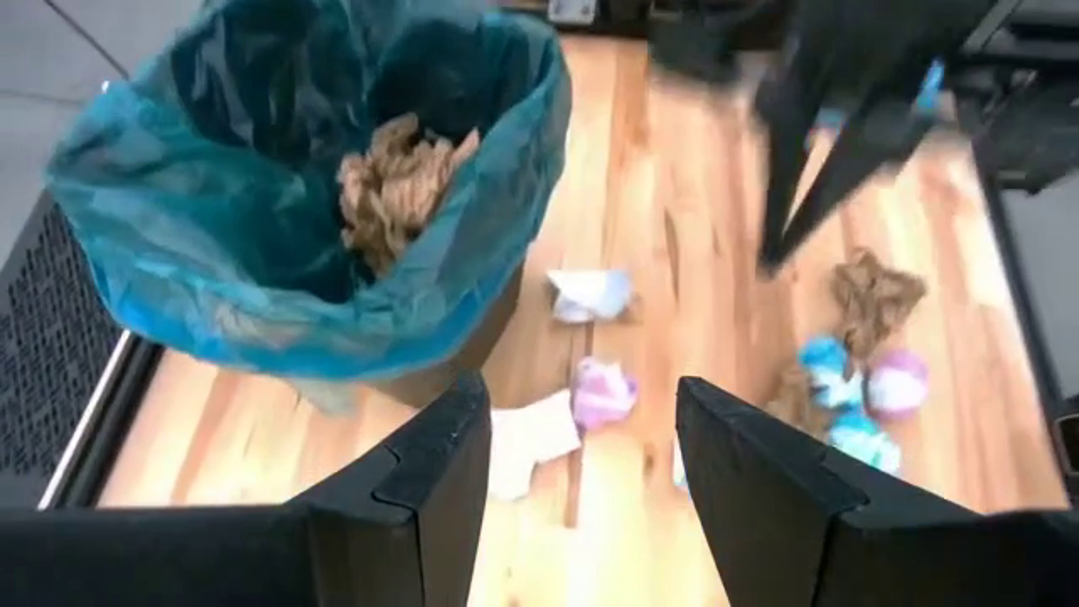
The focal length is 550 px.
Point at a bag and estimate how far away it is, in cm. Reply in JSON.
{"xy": [193, 167], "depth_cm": 28.2}
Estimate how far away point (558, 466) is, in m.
0.42
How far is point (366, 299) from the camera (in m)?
0.22
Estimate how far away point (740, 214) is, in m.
0.52
